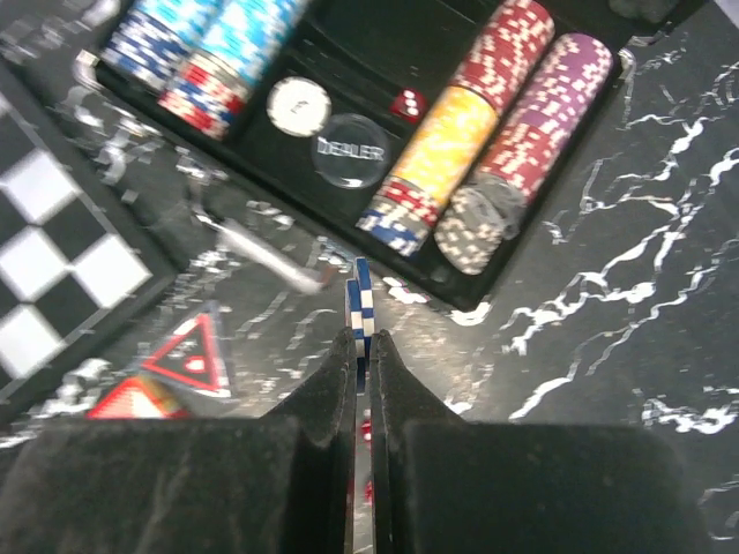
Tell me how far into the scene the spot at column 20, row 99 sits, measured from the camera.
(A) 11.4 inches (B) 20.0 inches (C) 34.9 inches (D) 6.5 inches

(A) 11.4 inches

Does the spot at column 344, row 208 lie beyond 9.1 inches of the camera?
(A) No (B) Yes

(B) Yes

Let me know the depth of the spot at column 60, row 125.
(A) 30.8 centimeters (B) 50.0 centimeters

(A) 30.8 centimeters

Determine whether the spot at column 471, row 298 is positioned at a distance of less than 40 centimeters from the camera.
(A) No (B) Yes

(B) Yes

